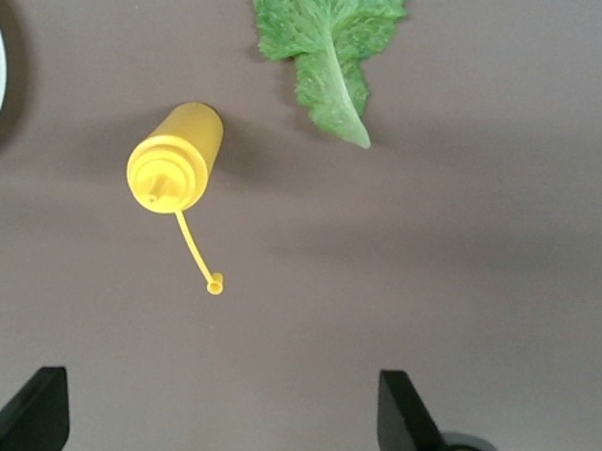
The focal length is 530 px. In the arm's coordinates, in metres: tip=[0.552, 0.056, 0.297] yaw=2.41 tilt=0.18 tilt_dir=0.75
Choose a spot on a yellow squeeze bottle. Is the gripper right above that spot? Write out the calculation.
Yellow squeeze bottle: pixel (172, 162)
Spot straight below the gripper: (251, 156)
Gap right in the image ~ -0.041 m
Gap up in the image ~ 0.032 m
Image right, in the arm's axes = (cos(yaw), sin(yaw)) = (cos(2.41), sin(2.41)) = (-0.744, 0.668)
Image up, in the arm's axes = (-sin(yaw), cos(yaw)) = (-0.668, -0.744)
Move = gap right * image right + gap up * image up = -0.041 * (-0.744, 0.668) + 0.032 * (-0.668, -0.744) = (0.009, -0.051) m
Goal = tip + move = (0.552, 0.056) + (0.009, -0.051) = (0.561, 0.005) m
Length of the move = sqrt(0.009**2 + (-0.051)**2) = 0.052 m
Lined up (within 0.02 m)? 0.052 >= 0.02, so no
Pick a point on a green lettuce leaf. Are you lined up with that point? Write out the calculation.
Green lettuce leaf: pixel (328, 4)
Spot straight below the gripper: (251, 156)
Gap right in the image ~ 0.059 m
Gap up in the image ~ 0.120 m
Image right, in the arm's axes = (cos(yaw), sin(yaw)) = (cos(2.41), sin(2.41)) = (-0.744, 0.668)
Image up, in the arm's axes = (-sin(yaw), cos(yaw)) = (-0.668, -0.744)
Move = gap right * image right + gap up * image up = 0.059 * (-0.744, 0.668) + 0.120 * (-0.668, -0.744) = (-0.124, -0.050) m
Goal = tip + move = (0.552, 0.056) + (-0.124, -0.050) = (0.428, 0.006) m
Length of the move = sqrt((-0.124)**2 + (-0.050)**2) = 0.134 m
Lined up (within 0.02 m)? 0.134 >= 0.02, so no
